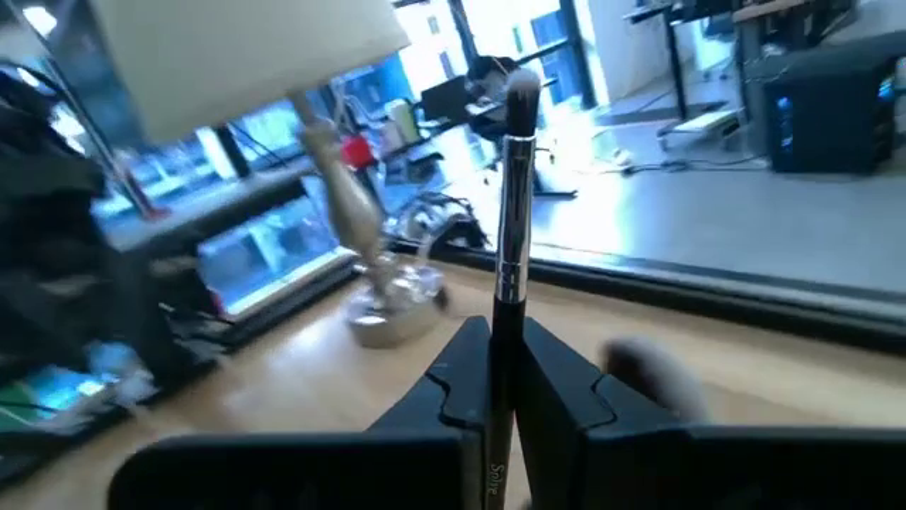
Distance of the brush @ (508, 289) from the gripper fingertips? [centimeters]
2.3cm
